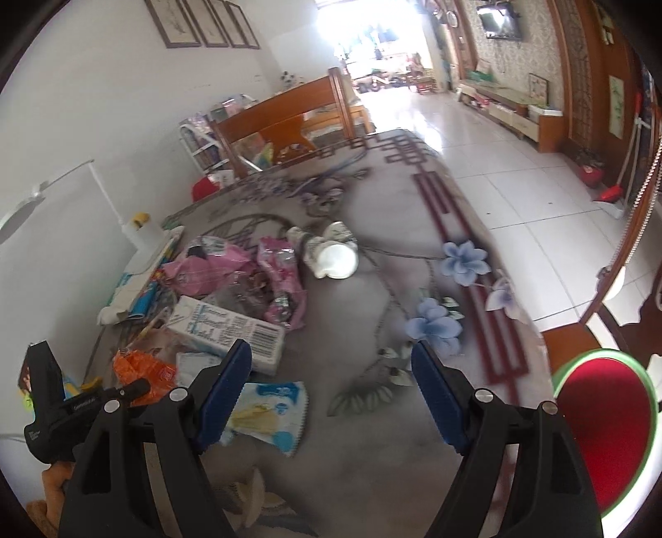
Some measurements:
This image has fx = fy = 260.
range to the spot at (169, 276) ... 0.286 meters
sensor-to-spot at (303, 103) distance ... 0.579 meters
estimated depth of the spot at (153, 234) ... 0.525 meters
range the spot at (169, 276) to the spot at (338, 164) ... 0.410 meters
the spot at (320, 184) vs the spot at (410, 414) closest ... the spot at (410, 414)
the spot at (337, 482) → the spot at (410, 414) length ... 0.085 meters
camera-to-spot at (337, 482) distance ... 0.160 meters
